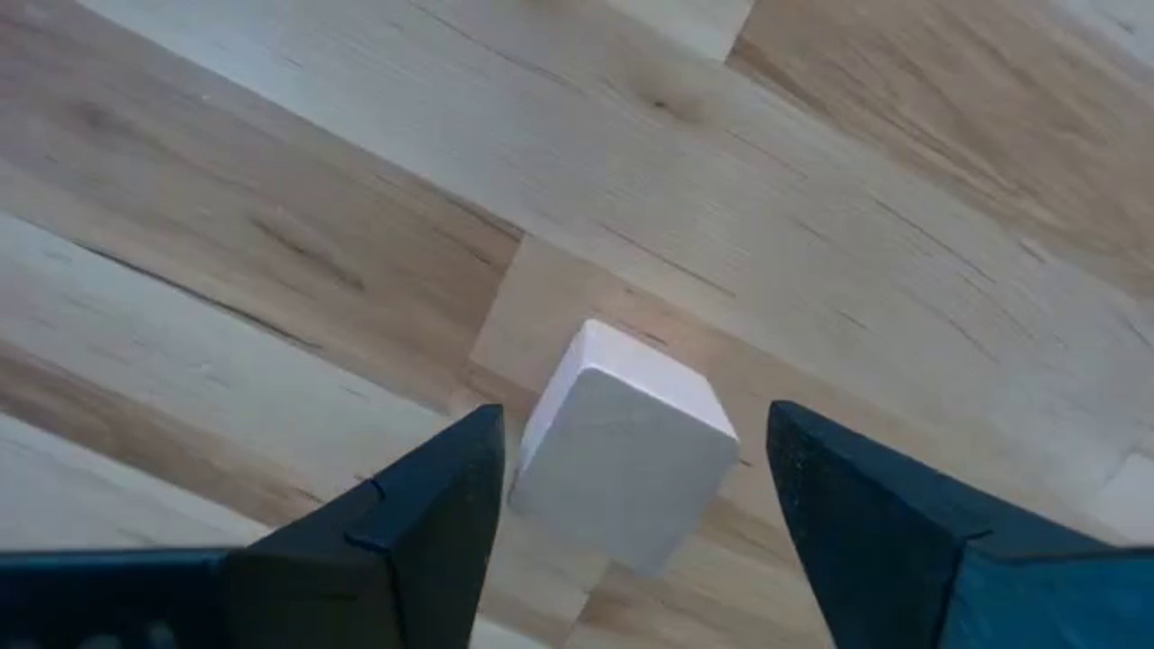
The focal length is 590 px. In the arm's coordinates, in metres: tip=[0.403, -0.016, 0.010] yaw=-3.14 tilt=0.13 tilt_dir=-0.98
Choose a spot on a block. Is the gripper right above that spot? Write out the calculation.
Block: pixel (631, 440)
Where the gripper would land: (645, 427)
Offset right in the picture ≈ -0.003 m
Offset up in the picture ≈ 0.003 m
Picture right, in the arm's axes = (cos(yaw), sin(yaw)) = (cos(-3.14), sin(-3.14)) = (-1.000, -0.002)
Picture up, in the arm's axes = (-sin(yaw), cos(yaw)) = (0.002, -1.000)
Move = offset right * picture right + offset up * picture up = -0.003 * (-1.000, -0.002) + 0.003 * (0.002, -1.000) = (0.003, -0.003) m
Target = tip + move = (0.403, -0.016) + (0.003, -0.003) = (0.406, -0.019) m
Length of the move = sqrt(0.003^2 + (-0.003)^2) = 0.004 m
Lined up (within 0.02 m)? 0.004 < 0.02, so yes
